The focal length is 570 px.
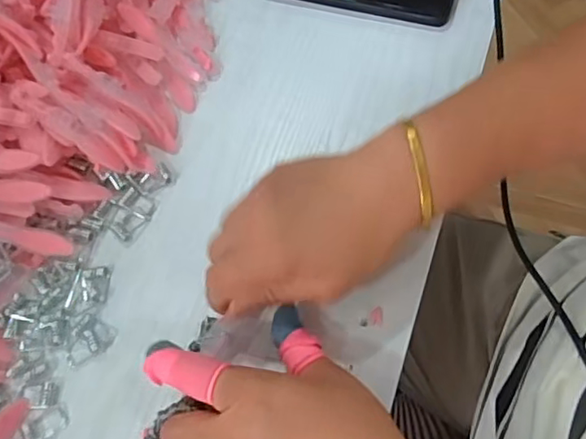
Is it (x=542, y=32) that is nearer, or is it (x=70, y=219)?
(x=70, y=219)

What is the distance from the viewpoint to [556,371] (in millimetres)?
337

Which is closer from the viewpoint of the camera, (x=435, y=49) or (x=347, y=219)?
(x=347, y=219)

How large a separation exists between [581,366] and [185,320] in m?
0.24

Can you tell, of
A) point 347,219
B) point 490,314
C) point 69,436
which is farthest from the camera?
point 490,314

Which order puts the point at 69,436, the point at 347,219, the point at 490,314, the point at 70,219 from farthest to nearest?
the point at 490,314, the point at 70,219, the point at 69,436, the point at 347,219

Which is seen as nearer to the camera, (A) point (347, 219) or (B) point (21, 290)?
(A) point (347, 219)

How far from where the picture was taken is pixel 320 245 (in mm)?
298

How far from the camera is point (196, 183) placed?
407 millimetres

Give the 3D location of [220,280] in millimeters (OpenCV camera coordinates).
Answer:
(-37, 32, 321)

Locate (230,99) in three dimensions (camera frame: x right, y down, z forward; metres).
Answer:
(-0.044, -0.091, 0.431)

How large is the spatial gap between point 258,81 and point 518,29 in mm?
971

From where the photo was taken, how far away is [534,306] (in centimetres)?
42.8

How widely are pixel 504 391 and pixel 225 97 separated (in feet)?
0.95

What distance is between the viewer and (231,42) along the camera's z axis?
44.6 centimetres

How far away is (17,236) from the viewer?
38.1 centimetres

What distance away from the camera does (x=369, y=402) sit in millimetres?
291

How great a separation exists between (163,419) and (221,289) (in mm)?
68

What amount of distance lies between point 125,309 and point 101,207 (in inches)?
2.79

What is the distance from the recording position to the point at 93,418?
1.176ft

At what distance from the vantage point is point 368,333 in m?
0.35

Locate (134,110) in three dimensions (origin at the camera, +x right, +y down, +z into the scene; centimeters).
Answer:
(-10.7, -7.8, 41.0)

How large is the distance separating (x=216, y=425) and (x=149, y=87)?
0.794 feet
